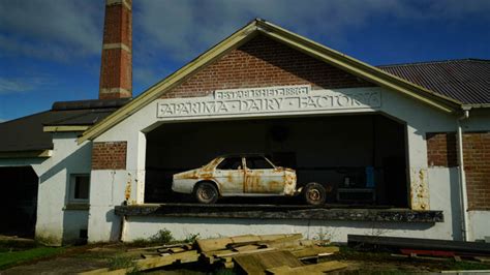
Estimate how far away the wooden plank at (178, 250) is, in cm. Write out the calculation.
Edge pixels: (168, 250), (185, 249)
Real size ≈ 33.2 cm
Apparent size = √((185 − 168)² + (250 − 249)²) = 17 px
Focal length ≈ 390 px
Distance from the camera = focal length × real size ÷ apparent size = 390 × 33.2 ÷ 17 = 761.6 cm
